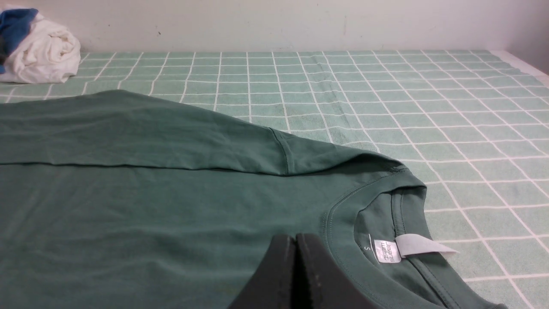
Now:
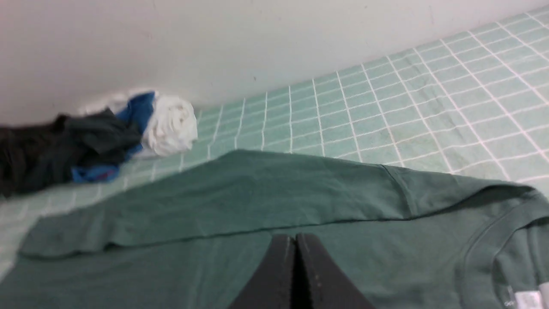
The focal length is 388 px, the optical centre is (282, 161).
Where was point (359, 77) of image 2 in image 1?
[267, 61]
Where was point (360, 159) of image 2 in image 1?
[250, 121]
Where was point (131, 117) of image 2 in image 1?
[1, 32]
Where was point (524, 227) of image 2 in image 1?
[389, 192]
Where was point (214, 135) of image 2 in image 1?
[96, 76]
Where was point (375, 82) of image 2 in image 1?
[280, 68]
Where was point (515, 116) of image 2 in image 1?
[395, 116]
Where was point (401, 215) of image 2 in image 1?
[278, 171]
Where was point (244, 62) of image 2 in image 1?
[151, 15]
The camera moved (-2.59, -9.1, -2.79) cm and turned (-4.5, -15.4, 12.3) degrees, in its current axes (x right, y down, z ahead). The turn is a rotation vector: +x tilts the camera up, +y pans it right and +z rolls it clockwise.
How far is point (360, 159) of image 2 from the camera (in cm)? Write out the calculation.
In image 1: (250, 121)
Lens distortion: small
Corrected for the turn = (250, 121) rotated by (4.5, 15.4, -12.3) degrees = (343, 86)
Parallax in y = 86 - 159 = -73 px
Pixels from centre = 86 - 161 = -75 px
Depth = (focal length * move down - pixels from centre * move ahead) / parallax = (388 * (-9.1) - (-75) * (-2.79)) / (-73) = (-3530.8 - 209.25) / (-73) = -3740.05 / (-73) = 51.2 cm
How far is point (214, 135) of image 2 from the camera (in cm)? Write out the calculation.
In image 1: (96, 76)
Lens distortion: small
Corrected for the turn = (96, 76) rotated by (4.5, 15.4, -12.3) degrees = (194, 81)
Parallax in y = 81 - 135 = -54 px
Pixels from centre = 81 - 161 = -80 px
Depth = (focal length * move down - pixels from centre * move ahead) / parallax = (388 * (-9.1) - (-80) * (-2.79)) / (-54) = (-3530.8 - 223.2) / (-54) = -3754 / (-54) = 69.5 cm
